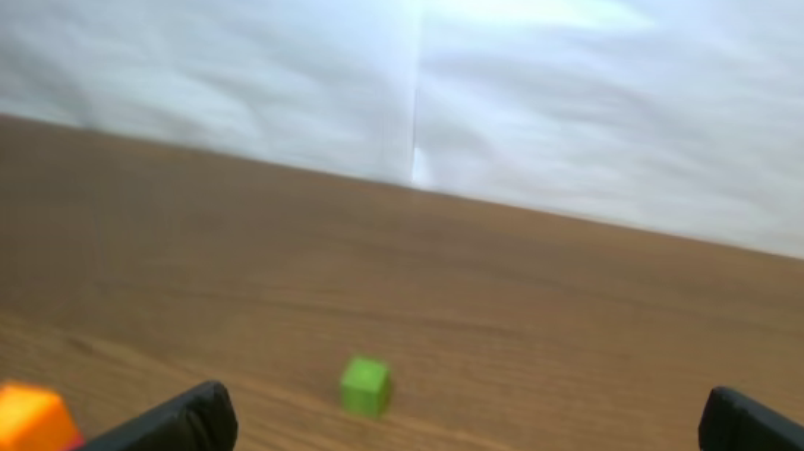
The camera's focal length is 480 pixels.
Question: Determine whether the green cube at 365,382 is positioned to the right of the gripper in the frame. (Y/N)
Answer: N

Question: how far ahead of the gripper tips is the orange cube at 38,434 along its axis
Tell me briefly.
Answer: Estimated 8.0 cm.

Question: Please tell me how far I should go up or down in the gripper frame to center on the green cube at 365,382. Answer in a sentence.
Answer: It's 15.3 cm down in the gripper's frame.

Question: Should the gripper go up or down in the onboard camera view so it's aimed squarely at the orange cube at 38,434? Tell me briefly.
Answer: Down in the wrist-cam view.

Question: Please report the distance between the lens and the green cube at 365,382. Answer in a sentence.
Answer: The depth is 32.8 cm.

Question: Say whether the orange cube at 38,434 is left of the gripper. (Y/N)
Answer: Y

